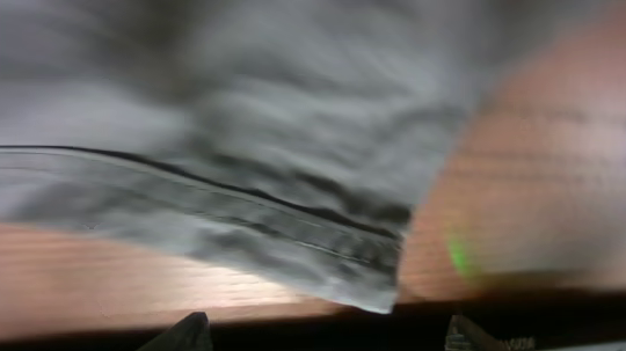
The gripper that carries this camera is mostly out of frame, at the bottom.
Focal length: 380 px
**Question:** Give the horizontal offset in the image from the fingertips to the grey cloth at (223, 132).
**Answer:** Left by 2.9 centimetres.

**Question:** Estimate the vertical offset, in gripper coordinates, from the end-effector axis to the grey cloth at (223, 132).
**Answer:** Up by 4.7 centimetres.

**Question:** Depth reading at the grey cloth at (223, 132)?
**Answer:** About 10.2 centimetres.

